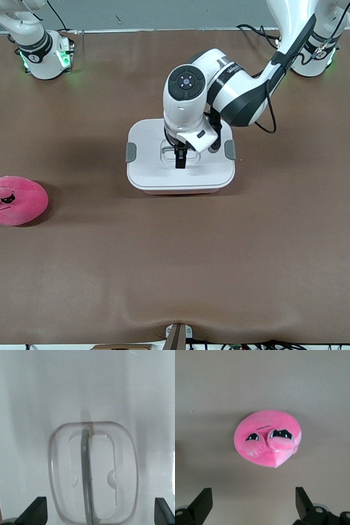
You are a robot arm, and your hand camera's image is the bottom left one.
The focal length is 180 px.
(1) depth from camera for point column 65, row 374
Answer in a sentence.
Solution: Seen from the camera, point column 65, row 374 lies at a depth of 17.9 cm.
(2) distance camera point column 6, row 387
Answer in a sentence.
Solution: Seen from the camera, point column 6, row 387 lies at a depth of 19.4 cm.
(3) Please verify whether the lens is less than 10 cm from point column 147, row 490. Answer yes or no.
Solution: no
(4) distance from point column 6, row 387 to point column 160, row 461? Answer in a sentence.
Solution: Going straight from point column 6, row 387 to point column 160, row 461 covers 17.3 cm.
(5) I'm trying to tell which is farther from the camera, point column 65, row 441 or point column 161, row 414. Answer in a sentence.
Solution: Between point column 65, row 441 and point column 161, row 414, the one lying at greater depth is point column 65, row 441.
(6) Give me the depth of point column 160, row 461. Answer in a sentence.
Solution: The estimated depth of point column 160, row 461 from the camera is 18.0 cm.
